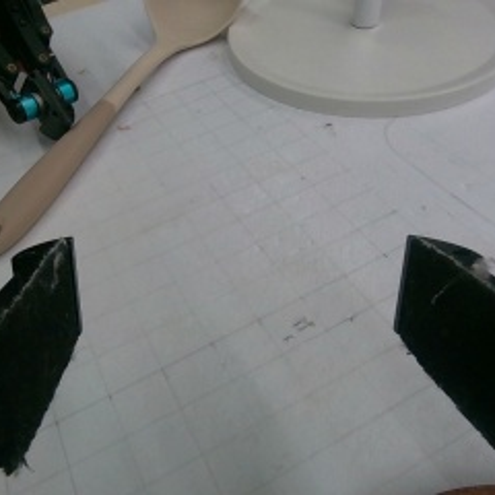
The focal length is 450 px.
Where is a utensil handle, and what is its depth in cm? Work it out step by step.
Pixel: (36, 190)
Endpoints: (31, 167), (60, 191)
Size in pixels = √((60 − 31)² + (191 − 167)²) = 38 px
Real size ≈ 2.3 cm
Depth = focal length × real size ÷ size in pixels = 450 × 2.3 ÷ 38 = 27.2 cm
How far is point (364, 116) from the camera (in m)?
0.28
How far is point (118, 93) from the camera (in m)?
0.32
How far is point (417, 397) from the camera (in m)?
0.17
